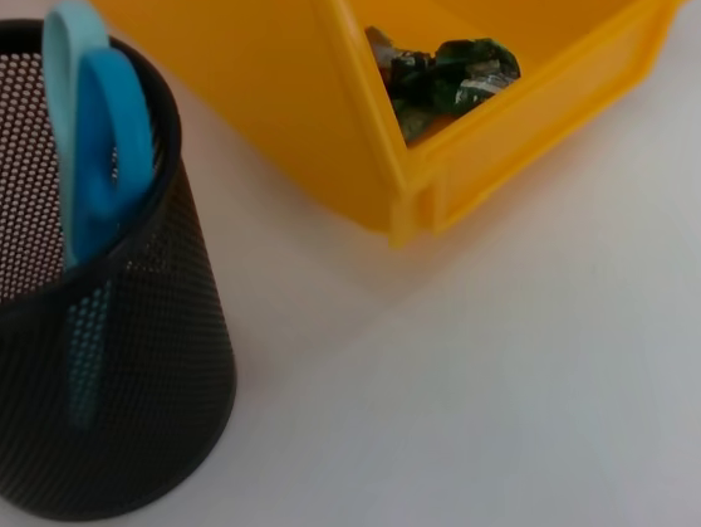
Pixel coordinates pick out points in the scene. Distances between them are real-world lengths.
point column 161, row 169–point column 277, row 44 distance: 3 inches
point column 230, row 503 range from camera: 8 inches
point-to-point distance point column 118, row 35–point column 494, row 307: 8 inches
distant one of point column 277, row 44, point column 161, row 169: point column 277, row 44
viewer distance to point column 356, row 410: 9 inches
